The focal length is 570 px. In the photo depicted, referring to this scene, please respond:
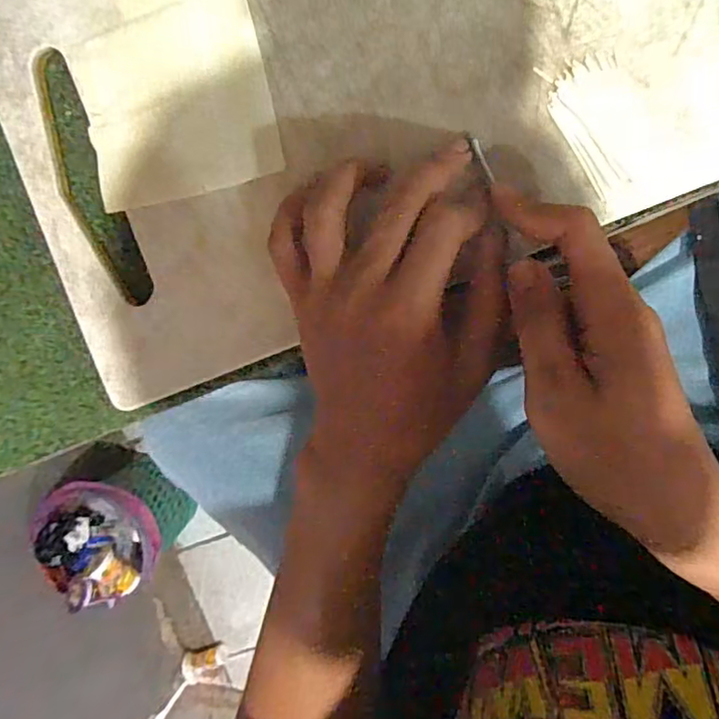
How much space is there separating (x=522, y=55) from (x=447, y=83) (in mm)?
36

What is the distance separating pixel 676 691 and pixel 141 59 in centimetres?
38.7

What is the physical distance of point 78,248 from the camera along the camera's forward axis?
0.313m

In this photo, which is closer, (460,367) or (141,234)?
(460,367)

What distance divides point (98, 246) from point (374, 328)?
171 mm

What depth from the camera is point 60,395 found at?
0.354 metres

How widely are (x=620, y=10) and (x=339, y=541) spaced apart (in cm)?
27.2

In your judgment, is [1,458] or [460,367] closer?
[460,367]

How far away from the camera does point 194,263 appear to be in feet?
0.977

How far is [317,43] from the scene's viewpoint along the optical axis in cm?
25.6

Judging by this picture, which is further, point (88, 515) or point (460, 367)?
point (88, 515)

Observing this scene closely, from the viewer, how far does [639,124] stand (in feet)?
0.728

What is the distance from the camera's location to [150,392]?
32.2 centimetres

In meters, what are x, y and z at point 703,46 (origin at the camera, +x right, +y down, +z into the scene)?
(0.148, -0.135, 0.207)

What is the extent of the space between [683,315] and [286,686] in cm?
36.0

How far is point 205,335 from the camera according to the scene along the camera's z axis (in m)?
0.306

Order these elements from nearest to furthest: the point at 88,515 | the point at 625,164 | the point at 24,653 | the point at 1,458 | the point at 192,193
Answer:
the point at 625,164 → the point at 192,193 → the point at 1,458 → the point at 88,515 → the point at 24,653

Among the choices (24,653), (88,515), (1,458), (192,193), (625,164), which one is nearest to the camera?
(625,164)

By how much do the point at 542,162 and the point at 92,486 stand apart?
1358 millimetres

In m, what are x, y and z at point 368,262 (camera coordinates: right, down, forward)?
(0.005, -0.042, 0.230)

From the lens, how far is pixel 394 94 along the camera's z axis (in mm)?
249

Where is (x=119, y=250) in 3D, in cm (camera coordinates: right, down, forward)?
(-12.2, -6.1, 31.0)

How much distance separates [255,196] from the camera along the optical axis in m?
0.280
